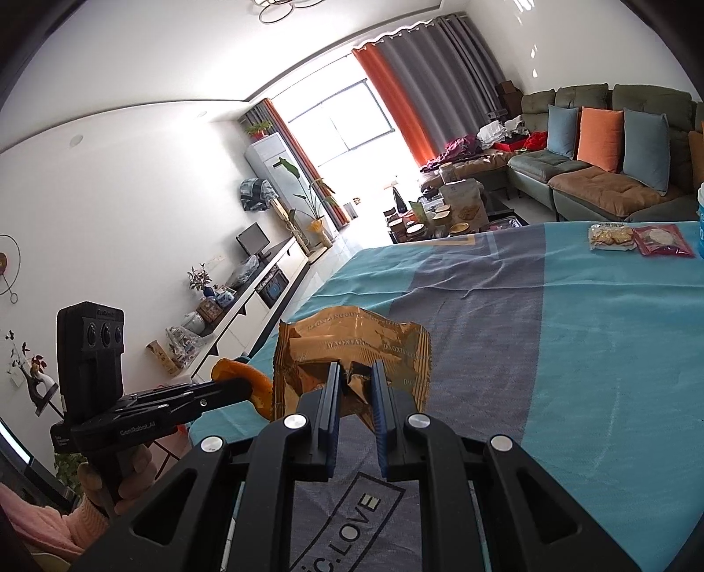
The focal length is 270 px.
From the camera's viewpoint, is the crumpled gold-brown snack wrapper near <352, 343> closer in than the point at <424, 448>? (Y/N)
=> N
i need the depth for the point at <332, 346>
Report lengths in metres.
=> Its depth is about 0.133 metres.
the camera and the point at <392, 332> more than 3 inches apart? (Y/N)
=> Y
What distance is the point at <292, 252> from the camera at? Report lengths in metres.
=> Its depth is about 2.961 metres.
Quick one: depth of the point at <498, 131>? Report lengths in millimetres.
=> 2080 millimetres from the camera.
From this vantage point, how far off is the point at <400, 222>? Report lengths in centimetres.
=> Depth: 113.7 centimetres.
